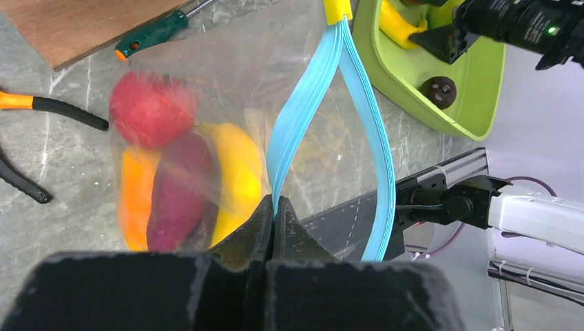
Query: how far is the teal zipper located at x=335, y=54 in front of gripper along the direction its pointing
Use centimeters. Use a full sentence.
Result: To be level with the teal zipper located at x=335, y=54, the gripper must still advance 4.0 cm.
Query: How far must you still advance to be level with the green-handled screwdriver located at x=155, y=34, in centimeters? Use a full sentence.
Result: Counting only the direction the gripper points, the green-handled screwdriver located at x=155, y=34 is ahead of the jaw tips by 22.0 cm.
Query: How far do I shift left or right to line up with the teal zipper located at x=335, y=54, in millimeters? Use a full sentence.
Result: To line the gripper up with the teal zipper located at x=335, y=54, it needs to move 25 mm right.
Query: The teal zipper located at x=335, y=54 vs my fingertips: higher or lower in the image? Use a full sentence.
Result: In the image, the teal zipper located at x=335, y=54 appears higher than the fingertips.
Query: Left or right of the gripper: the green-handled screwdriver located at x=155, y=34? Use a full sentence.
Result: Compared with the jaws, the green-handled screwdriver located at x=155, y=34 is off to the left.
